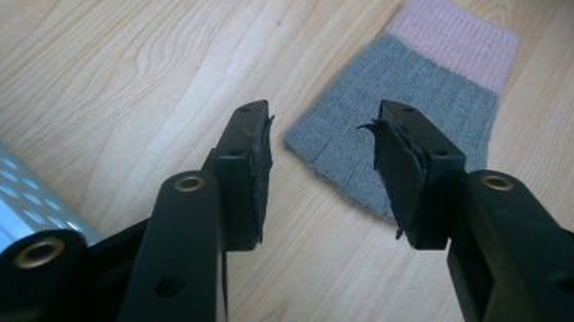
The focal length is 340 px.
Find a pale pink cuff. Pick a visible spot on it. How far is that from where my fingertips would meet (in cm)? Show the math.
Where the fingertips would meet: pixel (332, 141), depth ~ 11.2 cm
Pale pink cuff: pixel (470, 45), depth ~ 21.9 cm
Forward = object depth - fingertip depth = 21.9 - 11.2 = 10.7 cm
Right of the fingertips ~ 10.0 cm
Down from the fingertips ~ -6.0 cm
Distance = sqrt(forward**2 + right**2 + down**2) = sqrt(10.7**2 + 10.0**2 + (-6.0)**2) = 15.8 cm
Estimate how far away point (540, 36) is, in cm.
25.1
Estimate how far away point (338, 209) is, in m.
0.19
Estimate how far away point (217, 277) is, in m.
0.05
